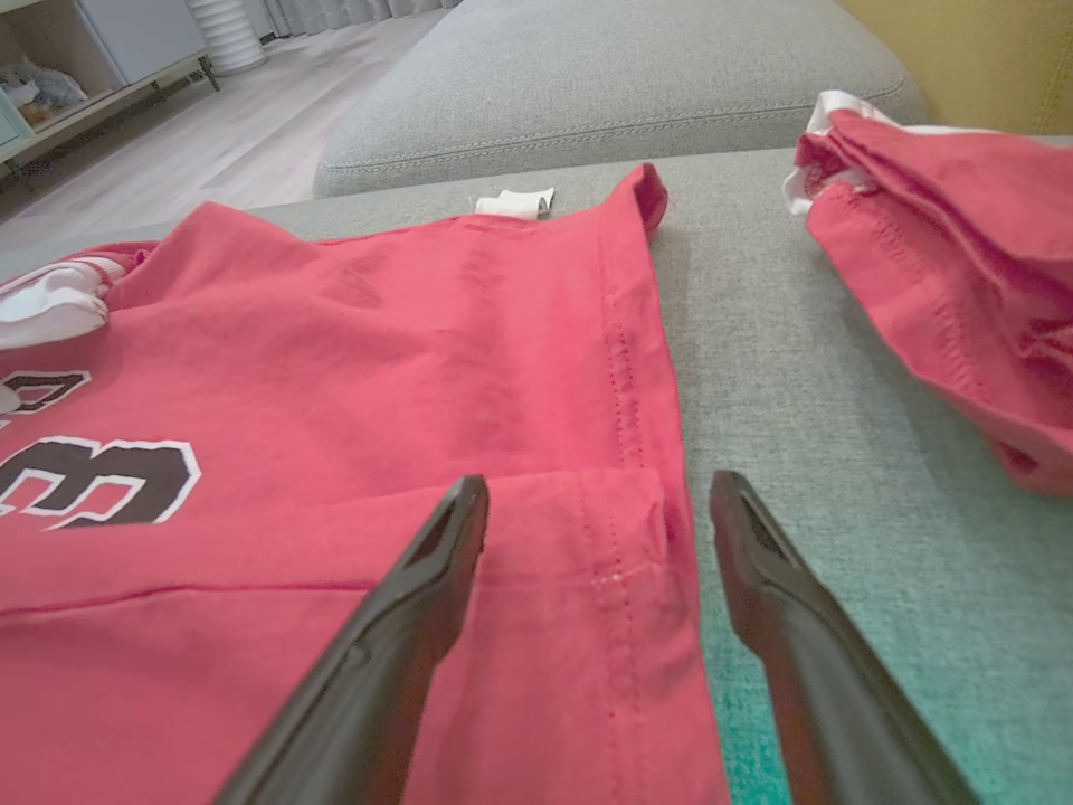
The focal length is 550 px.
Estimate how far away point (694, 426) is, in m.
0.14
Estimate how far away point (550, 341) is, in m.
0.16
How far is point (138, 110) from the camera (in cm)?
235.2
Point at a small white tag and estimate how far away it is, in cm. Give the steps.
Location: (514, 201)
Endpoints: (474, 207), (551, 203)
Apparent size = √((551 − 474)² + (207 − 203)²) = 77 px
Physical size ≈ 3.3 cm
Distance from the camera = focal length × physical size ÷ apparent size = 550 × 3.3 ÷ 77 = 23.6 cm
